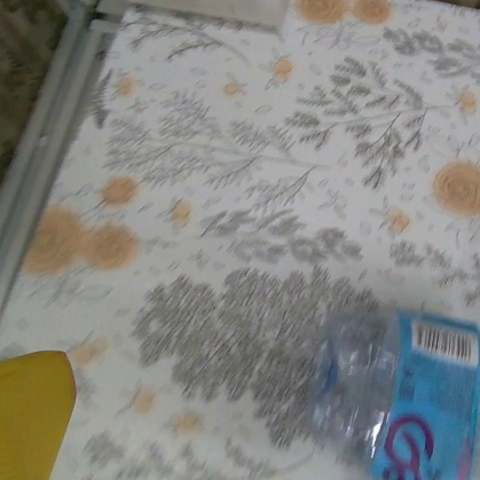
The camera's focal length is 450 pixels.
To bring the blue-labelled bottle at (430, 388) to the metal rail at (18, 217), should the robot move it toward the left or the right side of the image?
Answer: left
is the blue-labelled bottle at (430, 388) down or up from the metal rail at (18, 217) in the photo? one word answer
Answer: down
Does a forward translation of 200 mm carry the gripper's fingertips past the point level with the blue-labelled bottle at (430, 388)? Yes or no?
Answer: yes
